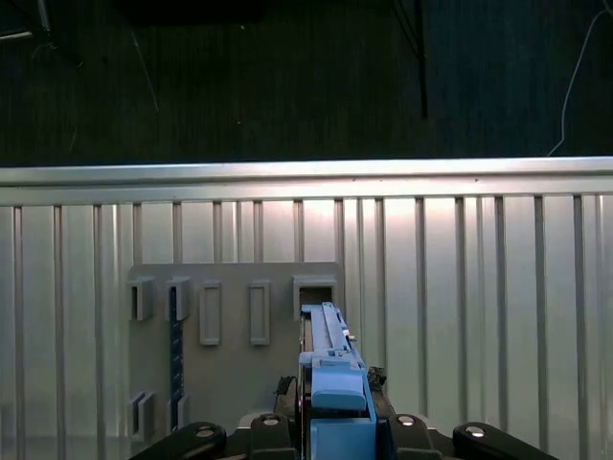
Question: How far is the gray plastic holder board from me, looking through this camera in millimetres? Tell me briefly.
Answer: About 359 millimetres.

